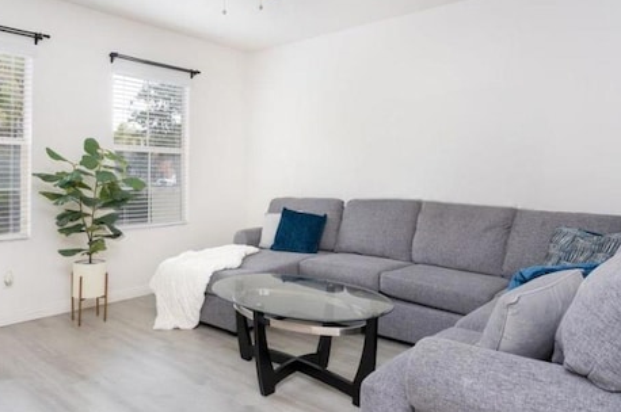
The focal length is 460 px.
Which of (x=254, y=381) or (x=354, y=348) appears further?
(x=354, y=348)

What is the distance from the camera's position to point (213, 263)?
3.57 metres

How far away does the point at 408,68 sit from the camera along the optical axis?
4.20m

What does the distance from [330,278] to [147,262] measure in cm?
197

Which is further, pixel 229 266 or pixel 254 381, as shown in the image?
pixel 229 266

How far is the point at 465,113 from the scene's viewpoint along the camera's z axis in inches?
153

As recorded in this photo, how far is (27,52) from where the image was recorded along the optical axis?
138 inches

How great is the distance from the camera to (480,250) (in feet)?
11.5

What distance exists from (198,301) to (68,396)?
3.82 feet

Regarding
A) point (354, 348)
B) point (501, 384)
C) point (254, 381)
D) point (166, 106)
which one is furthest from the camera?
point (166, 106)

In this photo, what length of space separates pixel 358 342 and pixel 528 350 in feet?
6.52

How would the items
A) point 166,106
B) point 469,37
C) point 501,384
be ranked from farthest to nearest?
point 166,106, point 469,37, point 501,384

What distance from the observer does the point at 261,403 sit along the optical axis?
7.99ft

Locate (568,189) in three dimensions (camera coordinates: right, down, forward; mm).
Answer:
(1876, -132, 3454)

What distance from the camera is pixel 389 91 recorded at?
14.2 feet

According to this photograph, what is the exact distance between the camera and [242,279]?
121 inches

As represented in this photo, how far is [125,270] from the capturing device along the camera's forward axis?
14.1ft

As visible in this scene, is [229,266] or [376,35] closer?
[229,266]

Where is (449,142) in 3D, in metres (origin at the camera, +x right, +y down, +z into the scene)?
(1.19, -0.55, 4.00)

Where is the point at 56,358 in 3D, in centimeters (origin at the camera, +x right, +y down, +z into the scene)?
(-163, 97, 292)

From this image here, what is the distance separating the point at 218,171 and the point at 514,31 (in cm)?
325

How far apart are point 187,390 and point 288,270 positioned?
1375mm

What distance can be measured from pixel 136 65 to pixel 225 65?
47.2 inches
